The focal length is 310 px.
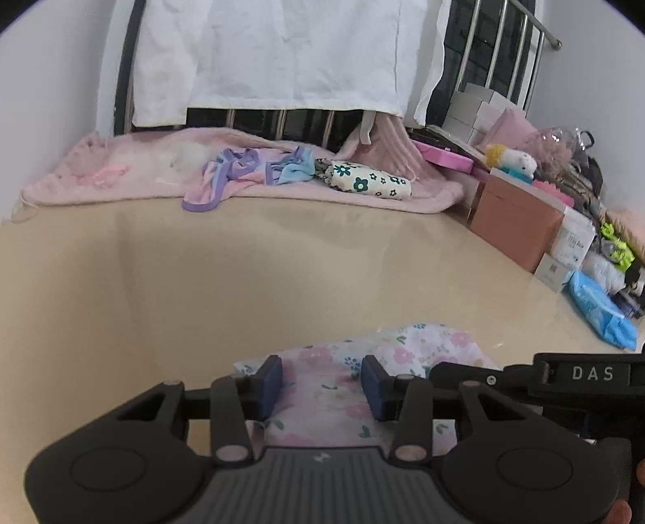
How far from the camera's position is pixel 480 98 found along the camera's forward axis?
0.713 m

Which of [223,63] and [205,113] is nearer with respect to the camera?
[223,63]

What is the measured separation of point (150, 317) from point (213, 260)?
3.82 inches

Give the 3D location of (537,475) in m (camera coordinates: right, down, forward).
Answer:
(0.047, 0.044, 0.040)

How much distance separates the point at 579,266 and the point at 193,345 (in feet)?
1.905

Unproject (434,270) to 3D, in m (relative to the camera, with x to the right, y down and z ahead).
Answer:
(0.141, 0.009, 0.367)

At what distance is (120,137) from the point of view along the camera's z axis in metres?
0.562

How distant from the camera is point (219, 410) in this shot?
7.4cm

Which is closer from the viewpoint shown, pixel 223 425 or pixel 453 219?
pixel 223 425

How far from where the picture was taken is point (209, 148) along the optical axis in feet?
1.591

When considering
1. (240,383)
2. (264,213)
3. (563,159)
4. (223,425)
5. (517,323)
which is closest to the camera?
(223,425)

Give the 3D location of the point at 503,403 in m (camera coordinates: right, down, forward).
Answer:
(0.054, 0.040, 0.071)

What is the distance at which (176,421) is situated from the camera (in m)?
0.071

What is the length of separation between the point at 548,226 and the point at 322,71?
582 millimetres

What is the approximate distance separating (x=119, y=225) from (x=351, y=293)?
28.8 centimetres

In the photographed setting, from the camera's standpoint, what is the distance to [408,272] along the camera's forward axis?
345mm

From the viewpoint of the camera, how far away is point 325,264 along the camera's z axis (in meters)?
0.319

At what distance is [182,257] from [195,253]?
0.015 metres

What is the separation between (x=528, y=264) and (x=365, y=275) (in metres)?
0.363

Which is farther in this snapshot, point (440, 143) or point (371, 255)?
point (440, 143)

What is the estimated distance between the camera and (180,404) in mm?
79

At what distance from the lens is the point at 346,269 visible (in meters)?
0.319

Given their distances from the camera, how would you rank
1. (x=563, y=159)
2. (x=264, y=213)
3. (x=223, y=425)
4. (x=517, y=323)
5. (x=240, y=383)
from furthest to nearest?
(x=563, y=159) > (x=264, y=213) > (x=517, y=323) > (x=240, y=383) > (x=223, y=425)
